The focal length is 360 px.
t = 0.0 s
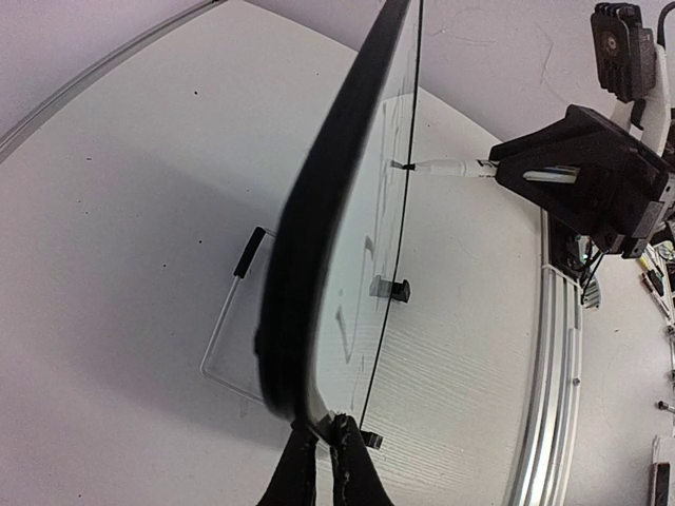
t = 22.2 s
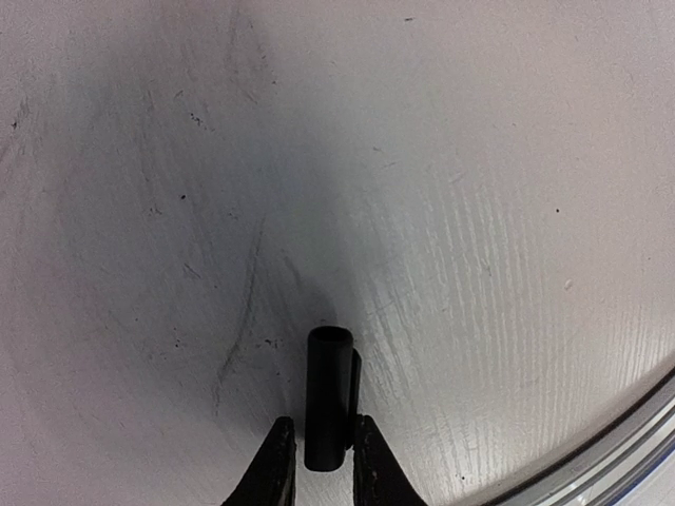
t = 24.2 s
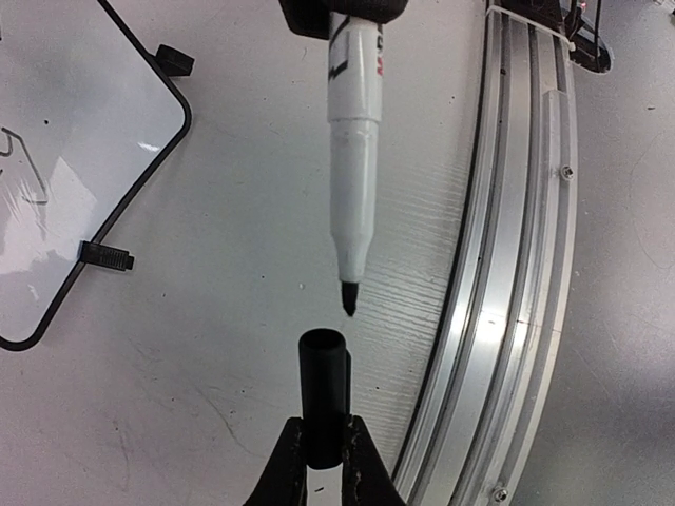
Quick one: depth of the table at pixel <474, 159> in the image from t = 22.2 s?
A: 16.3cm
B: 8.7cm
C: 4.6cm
B

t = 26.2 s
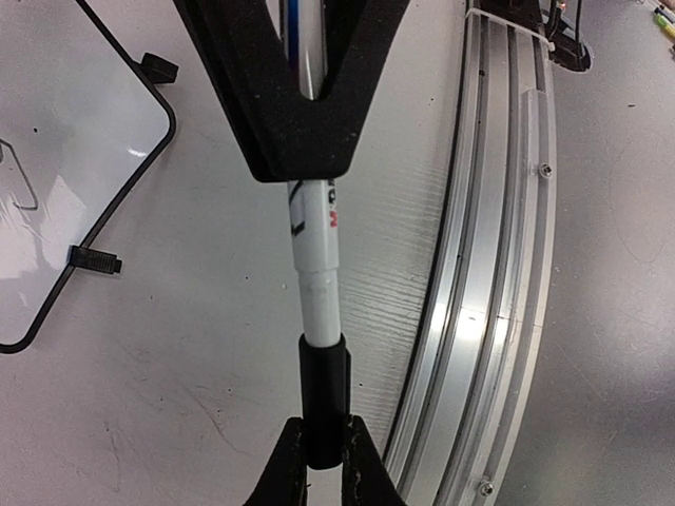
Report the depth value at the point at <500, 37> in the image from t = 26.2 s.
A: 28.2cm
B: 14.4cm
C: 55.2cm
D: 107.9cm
A

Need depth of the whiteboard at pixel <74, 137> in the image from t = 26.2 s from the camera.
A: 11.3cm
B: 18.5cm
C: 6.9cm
B

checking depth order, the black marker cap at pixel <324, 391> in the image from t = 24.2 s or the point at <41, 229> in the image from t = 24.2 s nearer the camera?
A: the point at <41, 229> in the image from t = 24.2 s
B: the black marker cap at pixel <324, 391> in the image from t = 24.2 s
B

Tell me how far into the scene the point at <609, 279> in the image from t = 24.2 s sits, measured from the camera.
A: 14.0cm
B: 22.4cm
B

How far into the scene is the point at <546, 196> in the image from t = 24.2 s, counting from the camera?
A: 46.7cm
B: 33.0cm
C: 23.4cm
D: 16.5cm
C

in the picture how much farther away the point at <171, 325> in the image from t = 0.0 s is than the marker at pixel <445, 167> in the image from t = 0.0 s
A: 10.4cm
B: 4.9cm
A

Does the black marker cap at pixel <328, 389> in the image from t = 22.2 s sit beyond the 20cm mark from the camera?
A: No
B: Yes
A

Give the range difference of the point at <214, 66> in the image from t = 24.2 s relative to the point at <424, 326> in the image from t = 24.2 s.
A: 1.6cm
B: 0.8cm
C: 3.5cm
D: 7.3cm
C

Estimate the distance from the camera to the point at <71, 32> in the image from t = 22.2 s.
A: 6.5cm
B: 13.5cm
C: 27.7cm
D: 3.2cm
A

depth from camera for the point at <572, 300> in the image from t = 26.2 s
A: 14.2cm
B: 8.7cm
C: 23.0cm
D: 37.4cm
C

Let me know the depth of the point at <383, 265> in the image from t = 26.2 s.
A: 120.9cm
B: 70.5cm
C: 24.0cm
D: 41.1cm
C

